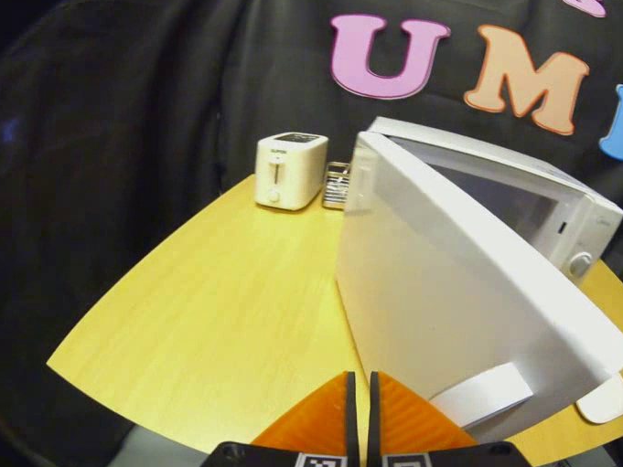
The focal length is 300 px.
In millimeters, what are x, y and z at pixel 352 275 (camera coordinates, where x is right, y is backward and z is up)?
(46, -325, -54)

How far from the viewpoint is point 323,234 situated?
1.829 ft

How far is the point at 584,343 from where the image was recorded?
57 millimetres

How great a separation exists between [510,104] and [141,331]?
93.2 centimetres

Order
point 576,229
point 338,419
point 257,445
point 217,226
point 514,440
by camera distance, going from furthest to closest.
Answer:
1. point 217,226
2. point 576,229
3. point 514,440
4. point 338,419
5. point 257,445

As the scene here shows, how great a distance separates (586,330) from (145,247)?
821 mm

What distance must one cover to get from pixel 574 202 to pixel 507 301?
0.358 m

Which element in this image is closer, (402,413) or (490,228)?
(402,413)

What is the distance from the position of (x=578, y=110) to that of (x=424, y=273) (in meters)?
0.845

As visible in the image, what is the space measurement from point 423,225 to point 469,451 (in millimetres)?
141

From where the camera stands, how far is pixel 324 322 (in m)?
0.349

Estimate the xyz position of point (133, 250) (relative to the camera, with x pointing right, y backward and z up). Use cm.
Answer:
(-44.7, -63.0, -4.1)

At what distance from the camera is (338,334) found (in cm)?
32.9

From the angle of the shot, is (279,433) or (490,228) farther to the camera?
(490,228)

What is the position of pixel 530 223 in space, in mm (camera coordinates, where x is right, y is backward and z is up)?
(342, -368, 23)

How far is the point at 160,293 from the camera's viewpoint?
0.366 metres

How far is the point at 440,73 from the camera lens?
59.7cm

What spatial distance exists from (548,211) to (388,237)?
0.312m

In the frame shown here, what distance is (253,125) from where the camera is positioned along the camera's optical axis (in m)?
0.818

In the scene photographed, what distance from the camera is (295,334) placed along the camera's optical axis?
0.326m

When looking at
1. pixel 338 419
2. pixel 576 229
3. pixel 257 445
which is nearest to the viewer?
pixel 257 445

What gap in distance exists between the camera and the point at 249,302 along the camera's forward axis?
0.372 metres

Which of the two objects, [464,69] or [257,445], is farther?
[464,69]
